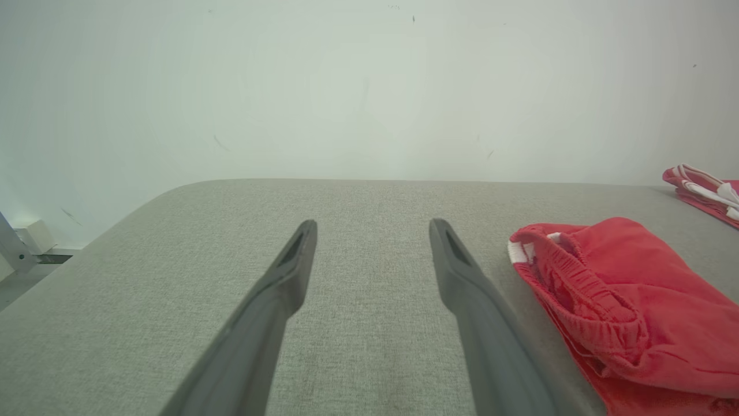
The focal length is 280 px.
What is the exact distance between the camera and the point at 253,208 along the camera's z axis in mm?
376

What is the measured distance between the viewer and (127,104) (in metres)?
0.57

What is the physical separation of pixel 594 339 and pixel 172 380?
272 millimetres

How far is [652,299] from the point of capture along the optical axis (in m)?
0.20

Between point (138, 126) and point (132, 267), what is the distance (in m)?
0.48

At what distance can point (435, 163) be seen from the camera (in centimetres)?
63.0

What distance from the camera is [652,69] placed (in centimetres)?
52.8

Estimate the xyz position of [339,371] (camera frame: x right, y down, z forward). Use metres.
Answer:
(-0.021, 0.103, 0.190)

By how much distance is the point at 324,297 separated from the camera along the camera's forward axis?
240 mm

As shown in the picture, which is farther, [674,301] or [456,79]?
[456,79]

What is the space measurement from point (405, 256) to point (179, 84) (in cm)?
58.9

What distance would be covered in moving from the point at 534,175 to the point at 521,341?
0.68 meters

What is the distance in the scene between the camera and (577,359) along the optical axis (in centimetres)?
18.8

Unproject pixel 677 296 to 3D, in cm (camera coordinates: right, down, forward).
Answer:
(22.8, 5.7, 19.7)

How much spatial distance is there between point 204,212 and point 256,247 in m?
0.13

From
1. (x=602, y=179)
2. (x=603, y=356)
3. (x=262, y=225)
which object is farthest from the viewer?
(x=602, y=179)

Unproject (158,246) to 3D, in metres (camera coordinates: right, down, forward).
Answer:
(-0.241, 0.030, 0.311)

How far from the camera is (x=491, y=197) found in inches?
15.97

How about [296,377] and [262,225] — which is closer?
[296,377]

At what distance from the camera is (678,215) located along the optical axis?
0.37 metres

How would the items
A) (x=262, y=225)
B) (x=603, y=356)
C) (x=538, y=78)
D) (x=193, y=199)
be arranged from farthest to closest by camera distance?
(x=538, y=78) > (x=193, y=199) > (x=262, y=225) > (x=603, y=356)

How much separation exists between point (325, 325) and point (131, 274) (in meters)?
0.21

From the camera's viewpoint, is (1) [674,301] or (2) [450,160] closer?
(1) [674,301]
